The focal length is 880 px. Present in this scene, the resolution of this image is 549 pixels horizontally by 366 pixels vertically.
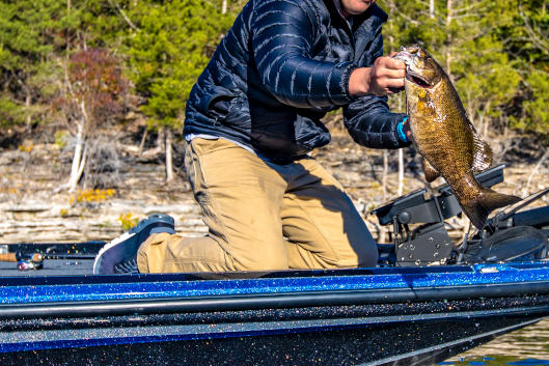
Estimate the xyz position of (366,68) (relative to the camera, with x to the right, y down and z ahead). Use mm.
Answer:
(402, -497, 3774)

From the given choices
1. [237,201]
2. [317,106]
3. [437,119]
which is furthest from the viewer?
[237,201]

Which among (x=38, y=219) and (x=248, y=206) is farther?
(x=38, y=219)

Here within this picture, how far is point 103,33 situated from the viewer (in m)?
37.9

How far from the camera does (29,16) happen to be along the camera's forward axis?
38.5 m

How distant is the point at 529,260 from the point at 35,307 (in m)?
2.87

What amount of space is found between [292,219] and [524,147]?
34833 mm

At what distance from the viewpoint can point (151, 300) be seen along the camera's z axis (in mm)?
4330

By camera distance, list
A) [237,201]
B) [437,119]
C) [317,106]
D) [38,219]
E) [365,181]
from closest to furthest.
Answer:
[437,119]
[317,106]
[237,201]
[38,219]
[365,181]

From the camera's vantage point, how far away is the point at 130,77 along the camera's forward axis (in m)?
33.3

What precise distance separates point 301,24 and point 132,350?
6.19 feet

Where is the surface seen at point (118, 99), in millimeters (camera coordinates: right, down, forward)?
(-5997, -3271, 34409)

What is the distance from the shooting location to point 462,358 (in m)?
7.65

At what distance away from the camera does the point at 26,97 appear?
4199cm

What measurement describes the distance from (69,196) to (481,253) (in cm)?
2492

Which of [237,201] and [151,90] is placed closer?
[237,201]

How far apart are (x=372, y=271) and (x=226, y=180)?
3.18ft

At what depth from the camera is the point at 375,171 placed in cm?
3386

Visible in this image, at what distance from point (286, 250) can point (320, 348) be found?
0.78 m

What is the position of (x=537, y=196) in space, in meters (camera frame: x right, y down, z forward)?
(1.65, 0.09, 5.41)

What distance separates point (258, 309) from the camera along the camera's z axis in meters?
4.44

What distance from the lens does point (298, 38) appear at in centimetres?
447

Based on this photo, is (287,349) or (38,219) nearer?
(287,349)
